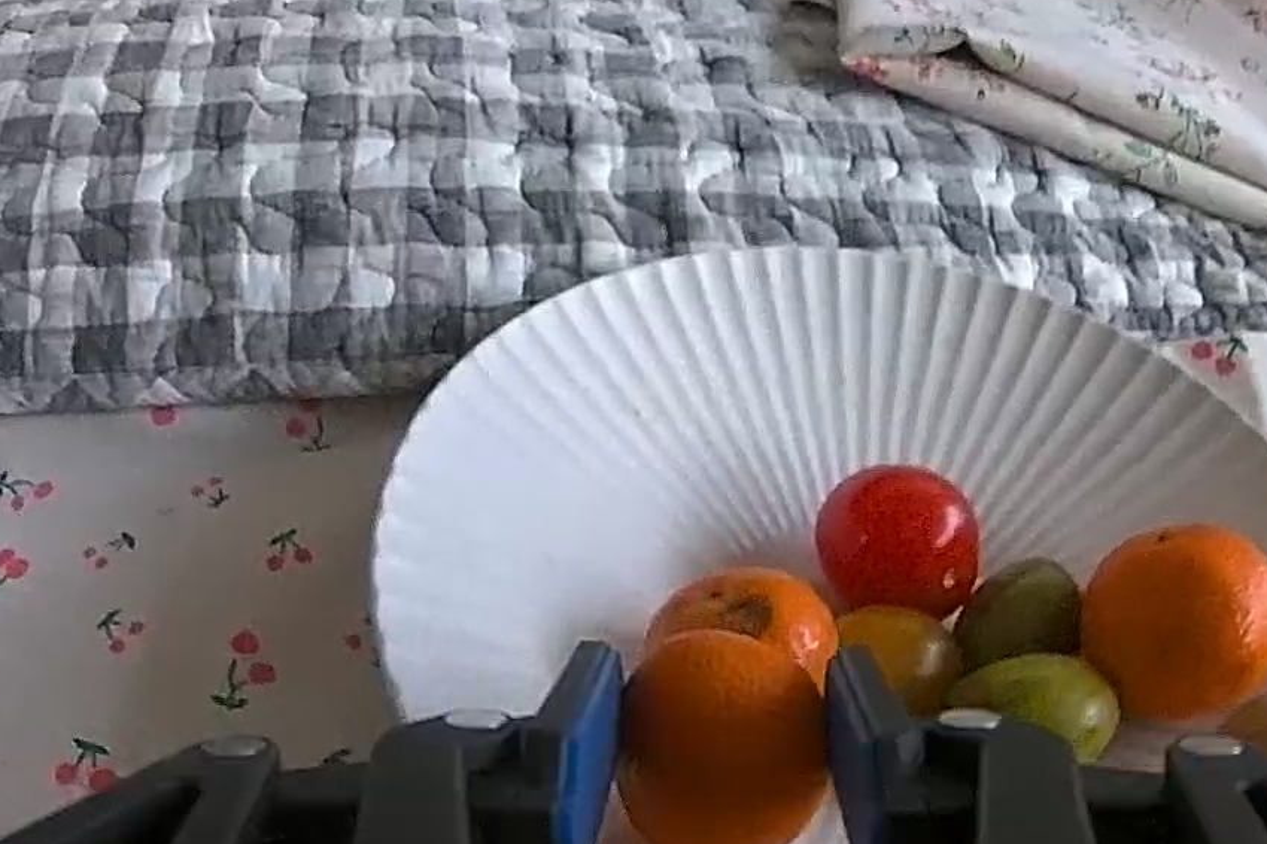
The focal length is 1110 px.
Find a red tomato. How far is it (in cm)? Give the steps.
Pixel: (892, 534)
Endpoints: (816, 541), (978, 541)
Apparent span = 978 - 816 = 162 px
Real span ~ 3.5 cm
Distance from the camera = focal length * real span / apparent span = 1110 * 3.5 / 162 = 24.0 cm
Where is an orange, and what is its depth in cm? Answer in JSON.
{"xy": [1182, 615], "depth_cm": 19.7}
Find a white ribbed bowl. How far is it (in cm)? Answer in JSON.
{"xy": [668, 419], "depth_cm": 26.3}
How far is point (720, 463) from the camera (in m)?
0.263
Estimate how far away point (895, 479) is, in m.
0.235
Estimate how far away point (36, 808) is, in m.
0.182
